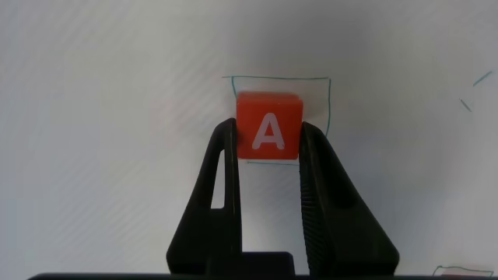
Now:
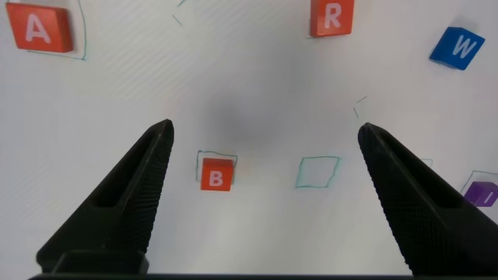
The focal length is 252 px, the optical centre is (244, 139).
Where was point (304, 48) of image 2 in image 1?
out of view
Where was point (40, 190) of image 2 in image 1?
out of view
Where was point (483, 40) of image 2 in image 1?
out of view
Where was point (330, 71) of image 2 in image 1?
out of view
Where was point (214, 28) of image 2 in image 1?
out of view
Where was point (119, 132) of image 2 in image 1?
hidden
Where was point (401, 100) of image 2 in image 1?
out of view
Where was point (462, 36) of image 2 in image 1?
out of view
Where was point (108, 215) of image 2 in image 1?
on the gripper
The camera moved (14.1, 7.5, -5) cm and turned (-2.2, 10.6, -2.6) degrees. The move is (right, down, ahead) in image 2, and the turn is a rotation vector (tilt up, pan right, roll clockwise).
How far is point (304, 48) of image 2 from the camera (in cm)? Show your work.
In image 1: out of view, so can't triangulate
Estimated depth ≈ 21.7 cm
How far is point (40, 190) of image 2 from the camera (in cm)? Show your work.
In image 1: out of view, so can't triangulate
Estimated depth ≈ 24.4 cm
